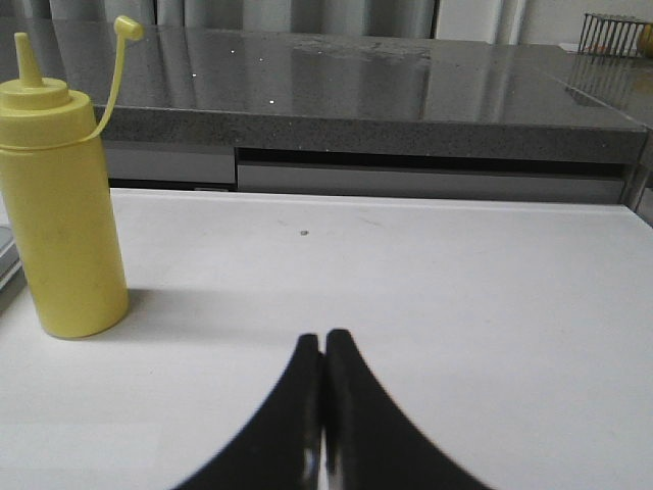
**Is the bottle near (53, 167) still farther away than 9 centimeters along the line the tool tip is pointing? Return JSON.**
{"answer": true}

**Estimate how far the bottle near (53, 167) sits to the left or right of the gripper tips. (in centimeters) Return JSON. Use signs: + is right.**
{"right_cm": -16.1}

